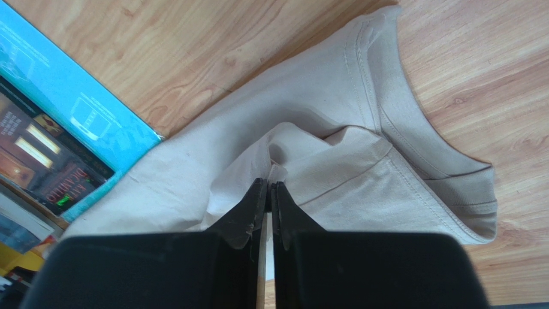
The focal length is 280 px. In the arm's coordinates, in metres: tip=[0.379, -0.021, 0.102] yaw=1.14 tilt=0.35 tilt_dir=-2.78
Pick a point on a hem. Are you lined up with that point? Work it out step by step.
Hem: at (387, 129)
Going straight down, the gripper lands at: (291, 130)
Error right in the image ≈ 0.067 m
Error up in the image ≈ -0.004 m
Image right, in the arm's axes = (cos(yaw), sin(yaw)) = (cos(1.14), sin(1.14)) = (0.418, 0.909)
Image up, in the arm's axes = (-sin(yaw), cos(yaw)) = (-0.909, 0.418)
Move = error right × image right + error up × image up = 0.067 × (0.418, 0.909) + (-0.004) × (-0.909, 0.418) = (0.032, 0.059) m
Target = tip + move = (0.379, -0.021) + (0.032, 0.059) = (0.411, 0.038) m
Distance to move = √(0.032² + 0.059²) = 0.067 m
Lined up (within 0.02 m)? 0.067 ≥ 0.02, so no
